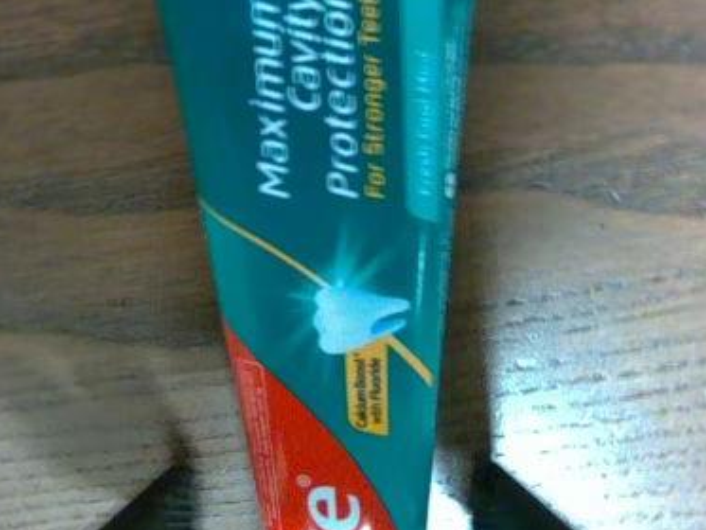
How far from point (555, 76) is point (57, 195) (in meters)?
0.06

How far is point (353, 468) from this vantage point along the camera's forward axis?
0.225 ft

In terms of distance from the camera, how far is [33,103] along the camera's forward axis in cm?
6.8

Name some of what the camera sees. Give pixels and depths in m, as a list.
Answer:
- teal-and-red toothpaste tube (334,218): 0.061 m

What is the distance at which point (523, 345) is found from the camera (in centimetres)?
8.5

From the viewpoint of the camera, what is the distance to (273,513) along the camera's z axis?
0.07 meters

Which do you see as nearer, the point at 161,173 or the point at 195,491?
the point at 161,173

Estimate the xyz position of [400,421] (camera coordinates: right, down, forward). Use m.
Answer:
(0.005, 0.017, 0.068)

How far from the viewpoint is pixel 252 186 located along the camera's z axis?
2.37 inches

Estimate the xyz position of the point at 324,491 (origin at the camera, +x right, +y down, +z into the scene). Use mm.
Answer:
(-3, 26, 70)

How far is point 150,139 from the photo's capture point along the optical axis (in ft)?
0.23

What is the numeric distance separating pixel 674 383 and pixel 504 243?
0.115ft

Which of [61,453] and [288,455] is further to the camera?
[61,453]

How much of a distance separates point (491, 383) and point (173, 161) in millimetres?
52

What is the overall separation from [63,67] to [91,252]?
2.2 cm

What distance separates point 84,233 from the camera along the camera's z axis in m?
0.07

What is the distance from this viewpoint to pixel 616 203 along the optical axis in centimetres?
7.8
